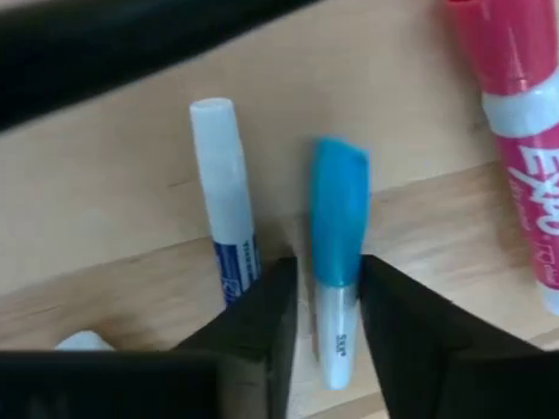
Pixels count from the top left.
Now find how far the blue cap seen at (338,204) is from the blue-capped marker seen at (342,162). Measure in cm. A rough figure will do. Say it as you would aloud.

One centimetre.

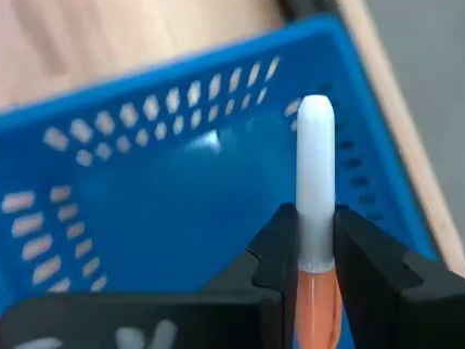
Now find how far the white-barrelled marker seen at (317,115) is from the orange-and-white marker seen at (319,299). Measure in cm. A rough figure will do. Say it as you would aloud.

Five centimetres.

